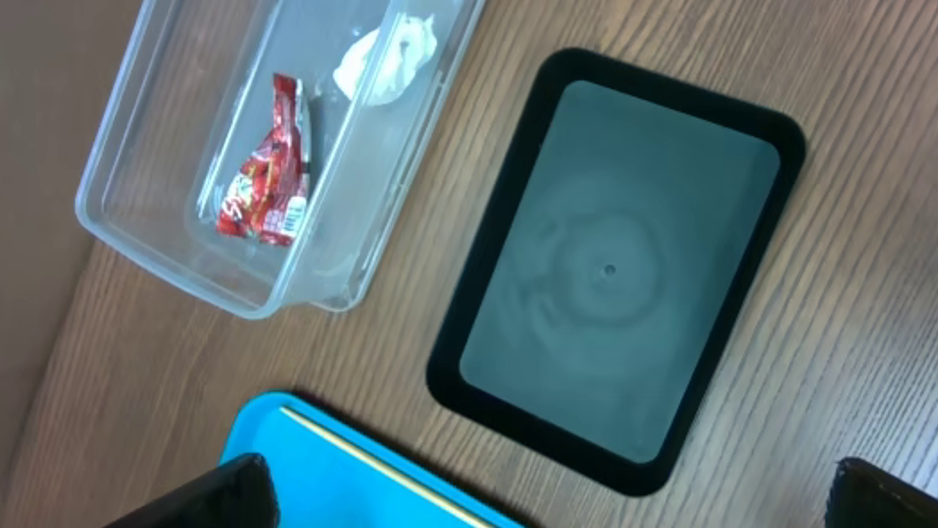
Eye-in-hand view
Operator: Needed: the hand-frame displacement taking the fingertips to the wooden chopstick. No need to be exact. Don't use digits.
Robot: Left: two inches, down: eleven inches, forward: ten inches.
